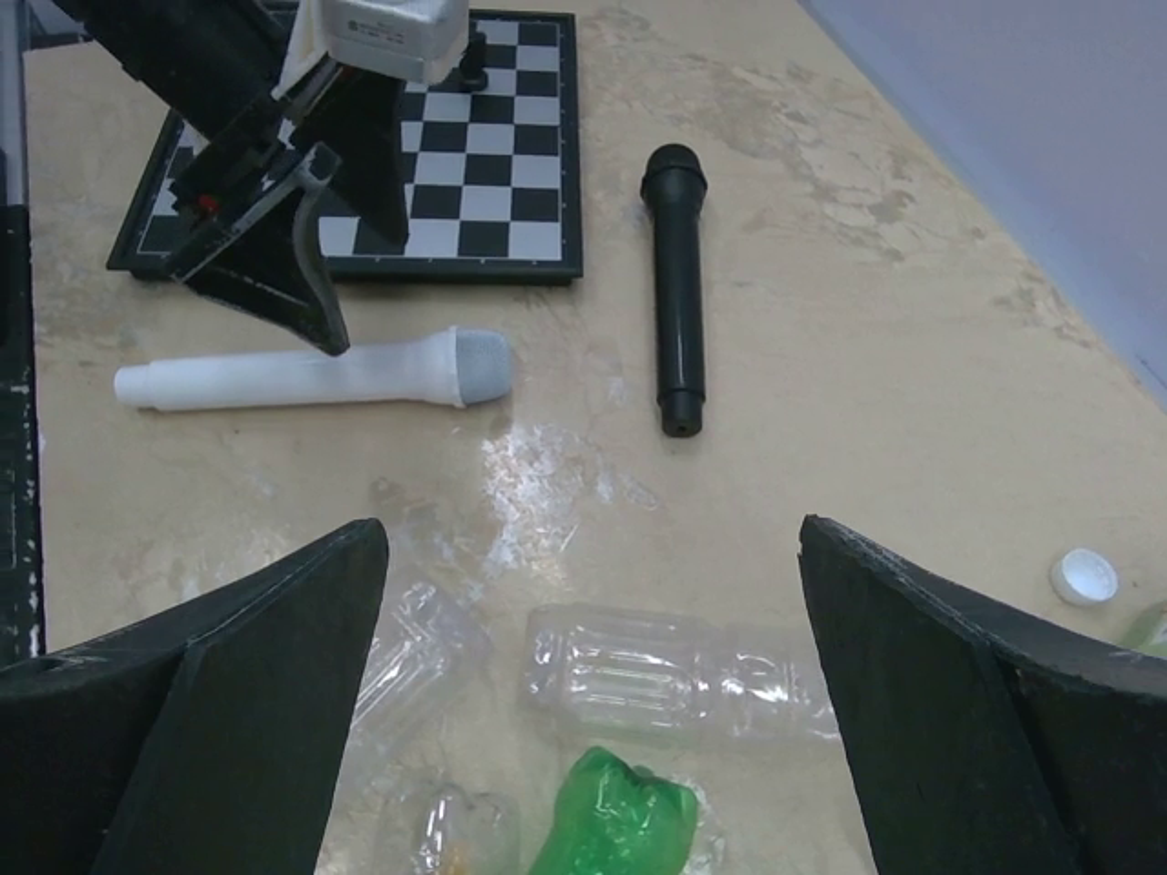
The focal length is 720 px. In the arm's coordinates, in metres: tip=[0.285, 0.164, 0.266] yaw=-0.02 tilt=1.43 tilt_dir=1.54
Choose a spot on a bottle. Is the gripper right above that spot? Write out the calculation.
Bottle: pixel (609, 673)
Spot straight below the gripper: (559, 742)
Offset right in the image ≈ 0.025 m
Offset up in the image ≈ 0.034 m
Image right, in the arm's axes = (cos(yaw), sin(yaw)) = (cos(-0.02), sin(-0.02)) = (1.000, -0.020)
Image up, in the arm's axes = (-sin(yaw), cos(yaw)) = (0.020, 1.000)
Move = offset right × image right + offset up × image up = 0.025 × (1.000, -0.020) + 0.034 × (0.020, 1.000) = (0.026, 0.034) m
Goal = tip + move = (0.285, 0.164) + (0.026, 0.034) = (0.311, 0.198) m
Length of the move = √(0.026² + 0.034²) = 0.043 m
Lined up (within 0.02 m)? 0.043 ≥ 0.02, so no
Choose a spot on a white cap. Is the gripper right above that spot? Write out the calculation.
White cap: pixel (1084, 578)
Spot straight below the gripper: (559, 742)
Offset right in the image ≈ 0.299 m
Offset up in the image ≈ 0.087 m
Image right, in the arm's axes = (cos(yaw), sin(yaw)) = (cos(-0.02), sin(-0.02)) = (1.000, -0.020)
Image up, in the arm's axes = (-sin(yaw), cos(yaw)) = (0.020, 1.000)
Move = offset right × image right + offset up × image up = 0.299 × (1.000, -0.020) + 0.087 × (0.020, 1.000) = (0.301, 0.081) m
Goal = tip + move = (0.285, 0.164) + (0.301, 0.081) = (0.586, 0.245) m
Length of the move = √(0.301² + 0.081²) = 0.312 m
Lined up (within 0.02 m)? 0.312 ≥ 0.02, so no
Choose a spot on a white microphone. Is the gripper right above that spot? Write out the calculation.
White microphone: pixel (460, 365)
Spot straight below the gripper: (559, 742)
Offset right in the image ≈ -0.064 m
Offset up in the image ≈ 0.197 m
Image right, in the arm's axes = (cos(yaw), sin(yaw)) = (cos(-0.02), sin(-0.02)) = (1.000, -0.020)
Image up, in the arm's axes = (-sin(yaw), cos(yaw)) = (0.020, 1.000)
Move = offset right × image right + offset up × image up = -0.064 × (1.000, -0.020) + 0.197 × (0.020, 1.000) = (-0.060, 0.198) m
Goal = tip + move = (0.285, 0.164) + (-0.060, 0.198) = (0.225, 0.362) m
Length of the move = √((-0.060)² + 0.198²) = 0.207 m
Lined up (within 0.02 m)? 0.207 ≥ 0.02, so no
